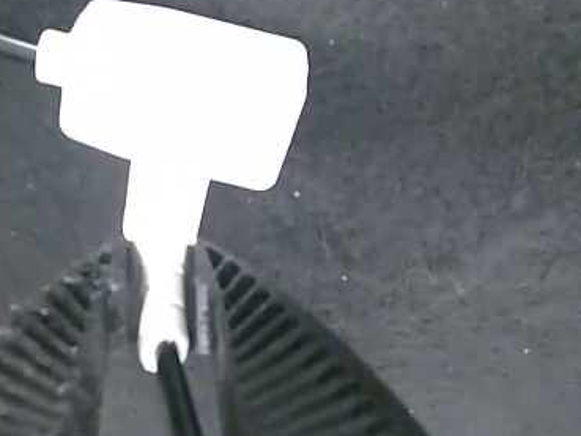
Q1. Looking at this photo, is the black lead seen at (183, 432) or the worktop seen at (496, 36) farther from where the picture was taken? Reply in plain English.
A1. Seen from the camera, of the black lead seen at (183, 432) and the worktop seen at (496, 36) the further one is the worktop.

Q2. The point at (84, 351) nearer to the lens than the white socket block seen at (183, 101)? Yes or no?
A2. Yes

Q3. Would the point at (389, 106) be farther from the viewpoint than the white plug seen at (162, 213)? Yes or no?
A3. Yes

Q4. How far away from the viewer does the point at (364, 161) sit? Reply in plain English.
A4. From the lens, the point at (364, 161) is about 0.177m away.

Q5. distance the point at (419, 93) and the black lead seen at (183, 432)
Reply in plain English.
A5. A string stretched from the point at (419, 93) to the black lead seen at (183, 432) would measure 0.095m.

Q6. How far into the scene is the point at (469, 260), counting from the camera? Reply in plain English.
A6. The point at (469, 260) has a depth from the camera of 0.198m.

